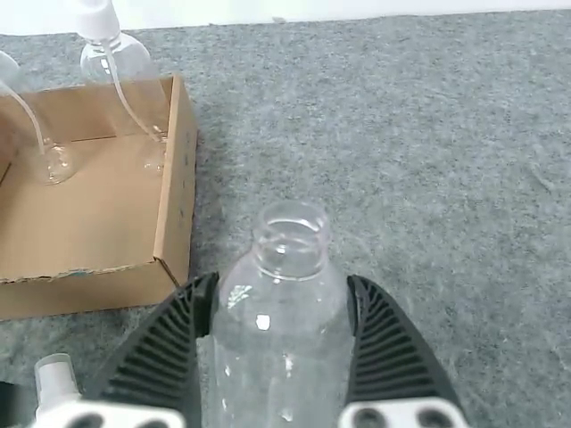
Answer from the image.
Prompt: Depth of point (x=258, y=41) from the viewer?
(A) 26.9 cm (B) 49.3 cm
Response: B

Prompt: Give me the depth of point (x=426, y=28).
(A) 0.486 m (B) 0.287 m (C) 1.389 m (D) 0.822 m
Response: A

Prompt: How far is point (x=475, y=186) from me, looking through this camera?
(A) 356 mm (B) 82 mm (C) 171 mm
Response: A

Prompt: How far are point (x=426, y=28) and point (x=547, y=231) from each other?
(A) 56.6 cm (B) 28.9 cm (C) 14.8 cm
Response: B

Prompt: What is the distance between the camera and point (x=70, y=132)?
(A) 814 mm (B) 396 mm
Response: B

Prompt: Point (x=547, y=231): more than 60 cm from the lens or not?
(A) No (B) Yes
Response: A

